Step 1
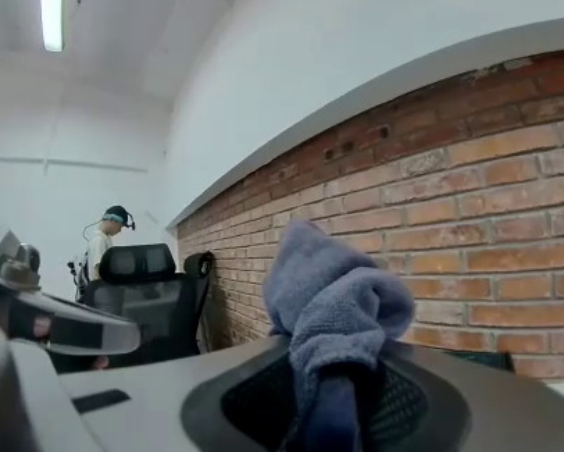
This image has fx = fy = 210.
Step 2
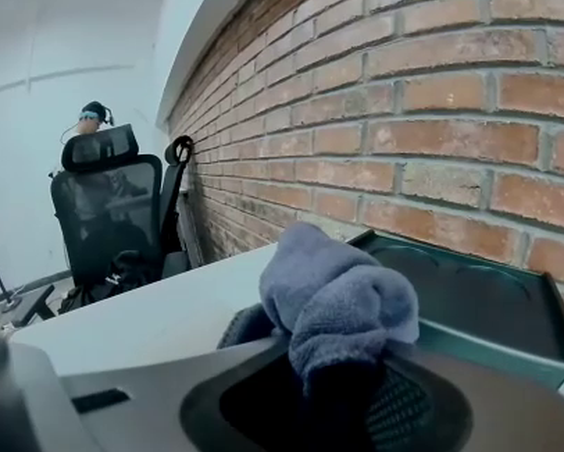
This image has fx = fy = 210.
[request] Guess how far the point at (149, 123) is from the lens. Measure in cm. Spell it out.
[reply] two hundred twenty-three centimetres
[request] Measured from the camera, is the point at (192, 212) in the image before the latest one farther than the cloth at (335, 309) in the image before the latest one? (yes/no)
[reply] yes
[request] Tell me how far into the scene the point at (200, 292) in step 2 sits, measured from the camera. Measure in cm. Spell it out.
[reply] thirty-three centimetres
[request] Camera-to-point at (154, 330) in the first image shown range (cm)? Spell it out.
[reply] eighty-seven centimetres
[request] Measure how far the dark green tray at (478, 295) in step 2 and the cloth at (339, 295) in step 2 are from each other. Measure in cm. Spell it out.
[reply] seventeen centimetres
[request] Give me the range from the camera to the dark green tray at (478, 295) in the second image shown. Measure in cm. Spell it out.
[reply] thirteen centimetres
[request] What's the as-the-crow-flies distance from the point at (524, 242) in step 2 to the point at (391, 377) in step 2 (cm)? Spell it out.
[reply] twenty-four centimetres
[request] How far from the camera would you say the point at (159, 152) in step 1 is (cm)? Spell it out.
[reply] two hundred seventy-seven centimetres
